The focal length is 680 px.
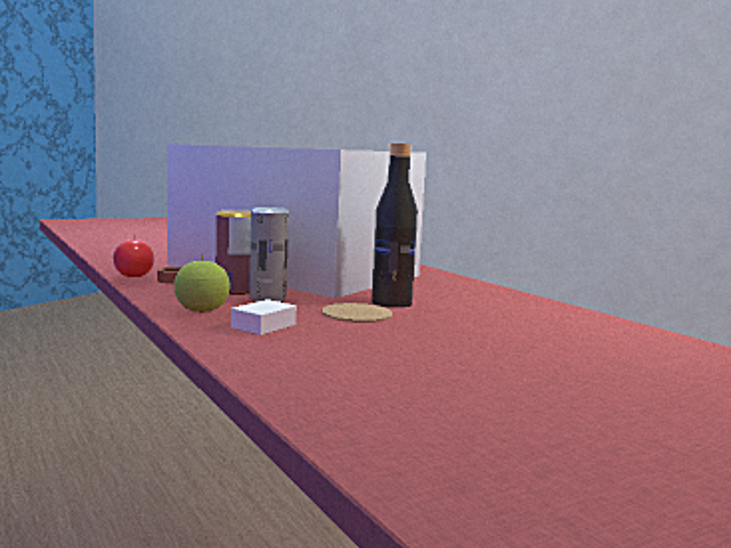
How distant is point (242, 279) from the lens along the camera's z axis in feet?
3.275

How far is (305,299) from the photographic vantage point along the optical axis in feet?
3.263

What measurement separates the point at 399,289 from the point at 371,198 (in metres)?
0.175

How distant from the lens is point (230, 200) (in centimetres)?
111.2

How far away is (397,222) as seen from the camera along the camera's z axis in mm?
952

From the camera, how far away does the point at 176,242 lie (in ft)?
3.928

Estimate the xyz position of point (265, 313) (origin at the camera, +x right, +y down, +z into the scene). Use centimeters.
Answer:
(-11.9, 4.7, 79.7)

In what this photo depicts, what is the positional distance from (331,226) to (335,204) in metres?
0.034

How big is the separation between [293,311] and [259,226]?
0.510ft

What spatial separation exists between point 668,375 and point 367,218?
491mm

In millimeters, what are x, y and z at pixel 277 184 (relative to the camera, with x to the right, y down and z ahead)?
(-139, -142, 1051)

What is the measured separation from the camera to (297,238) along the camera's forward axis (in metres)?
1.043

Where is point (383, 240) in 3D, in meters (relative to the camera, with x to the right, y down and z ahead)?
(0.024, -0.049, 0.962)

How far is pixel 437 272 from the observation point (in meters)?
1.286

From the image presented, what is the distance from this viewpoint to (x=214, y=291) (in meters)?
0.860

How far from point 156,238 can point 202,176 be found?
0.478 meters

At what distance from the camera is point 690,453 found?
544mm
